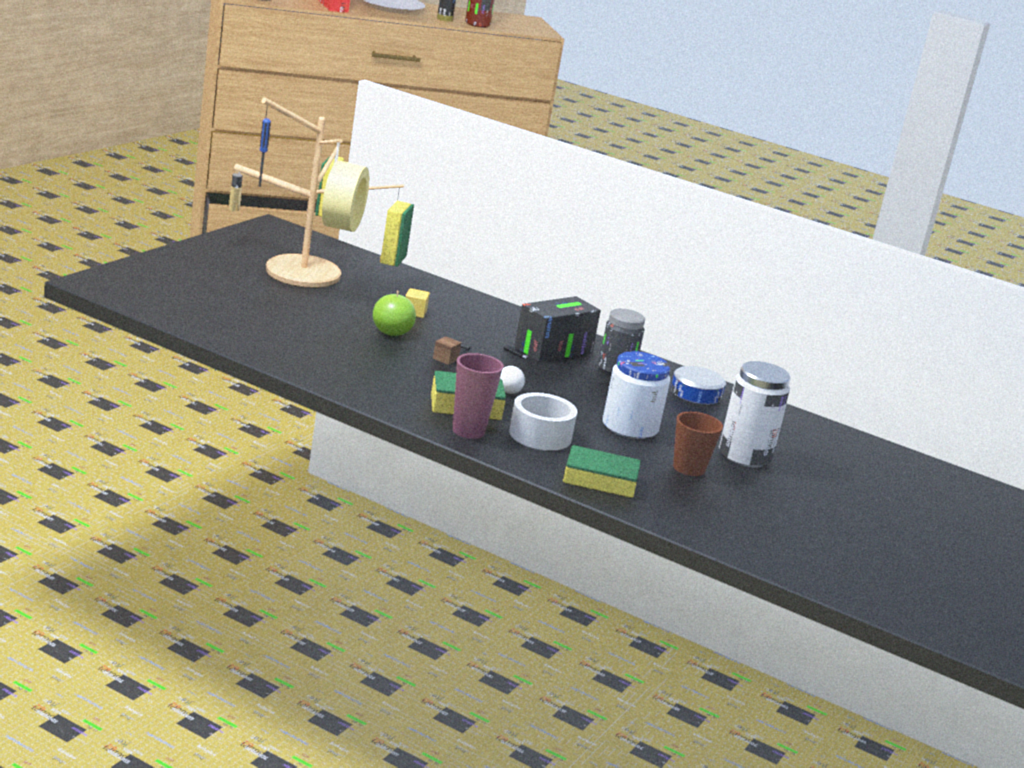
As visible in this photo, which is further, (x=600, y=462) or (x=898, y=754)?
(x=898, y=754)

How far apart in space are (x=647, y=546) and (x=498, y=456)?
0.266 metres

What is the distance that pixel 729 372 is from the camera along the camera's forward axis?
3.064 metres

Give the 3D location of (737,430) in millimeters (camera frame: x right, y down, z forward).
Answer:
(336, 69, 2450)

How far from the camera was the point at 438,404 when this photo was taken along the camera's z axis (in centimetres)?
245.4

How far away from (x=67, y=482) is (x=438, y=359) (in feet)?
3.800

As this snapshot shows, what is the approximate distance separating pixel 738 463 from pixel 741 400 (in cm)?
10.0

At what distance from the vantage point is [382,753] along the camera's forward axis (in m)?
2.775

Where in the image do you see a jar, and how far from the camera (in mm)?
[637,395], 2458 mm

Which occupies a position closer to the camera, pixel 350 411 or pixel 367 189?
pixel 350 411

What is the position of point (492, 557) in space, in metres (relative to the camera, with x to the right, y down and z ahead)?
(-0.041, 0.363, 3.441)

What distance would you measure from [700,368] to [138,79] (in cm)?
340.0

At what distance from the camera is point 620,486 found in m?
2.306

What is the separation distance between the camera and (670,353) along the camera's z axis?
10.219 feet

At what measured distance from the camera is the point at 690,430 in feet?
7.785

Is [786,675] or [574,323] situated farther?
[786,675]

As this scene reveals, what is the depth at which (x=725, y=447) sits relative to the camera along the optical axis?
247.4 cm

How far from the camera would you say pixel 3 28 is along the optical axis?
4.963 m
